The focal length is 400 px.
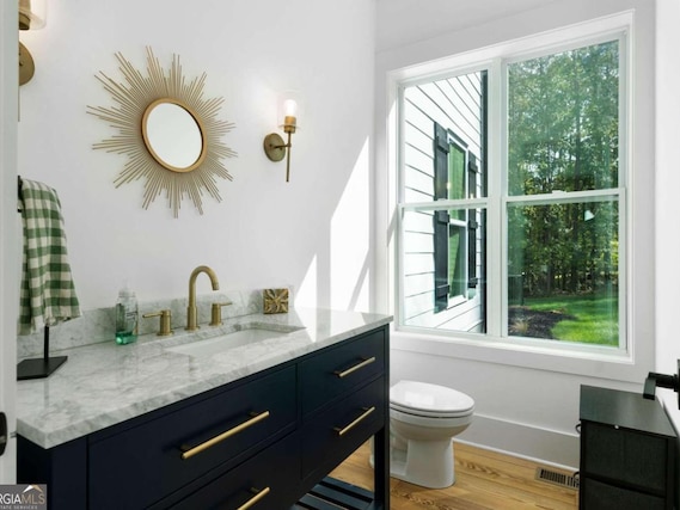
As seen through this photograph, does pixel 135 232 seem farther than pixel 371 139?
No

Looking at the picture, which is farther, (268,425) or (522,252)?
(522,252)

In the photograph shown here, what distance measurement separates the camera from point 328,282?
2.48 metres

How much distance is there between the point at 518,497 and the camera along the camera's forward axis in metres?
1.97

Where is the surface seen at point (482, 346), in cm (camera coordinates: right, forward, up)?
(90, 251, -58)

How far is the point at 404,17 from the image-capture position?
282 centimetres

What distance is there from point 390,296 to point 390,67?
65.7 inches

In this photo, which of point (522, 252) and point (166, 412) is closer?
point (166, 412)

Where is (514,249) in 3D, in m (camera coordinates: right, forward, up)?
(1.14, 2.58, 0.04)

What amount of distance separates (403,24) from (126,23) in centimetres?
200

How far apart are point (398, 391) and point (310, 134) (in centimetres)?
154

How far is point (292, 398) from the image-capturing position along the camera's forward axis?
123 cm

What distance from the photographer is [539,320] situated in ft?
8.21

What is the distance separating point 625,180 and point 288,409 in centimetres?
224

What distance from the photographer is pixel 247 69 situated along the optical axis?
194cm

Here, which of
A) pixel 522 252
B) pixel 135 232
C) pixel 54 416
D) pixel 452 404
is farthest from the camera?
pixel 522 252

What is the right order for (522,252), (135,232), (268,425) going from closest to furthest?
(268,425)
(135,232)
(522,252)

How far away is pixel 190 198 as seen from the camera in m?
1.69

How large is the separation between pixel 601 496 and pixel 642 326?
0.94 metres

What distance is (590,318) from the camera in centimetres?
233

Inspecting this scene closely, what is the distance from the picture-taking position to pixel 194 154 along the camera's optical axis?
5.56 feet

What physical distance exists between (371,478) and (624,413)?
127 centimetres

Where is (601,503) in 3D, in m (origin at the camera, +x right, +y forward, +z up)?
(1.06, 1.59, -1.01)
